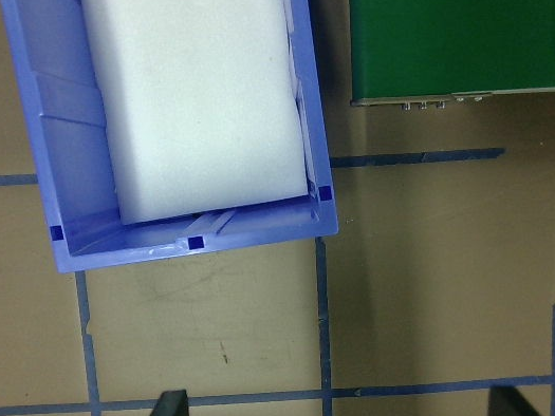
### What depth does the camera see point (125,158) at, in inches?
17.4 inches.

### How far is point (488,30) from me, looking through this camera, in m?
The camera is 0.387 metres from point (488,30).

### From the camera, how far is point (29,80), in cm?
It's 34.4 centimetres away.

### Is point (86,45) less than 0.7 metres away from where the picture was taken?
yes

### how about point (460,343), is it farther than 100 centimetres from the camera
no

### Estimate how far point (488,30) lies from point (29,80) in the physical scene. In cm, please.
Just about 34.5 centimetres.

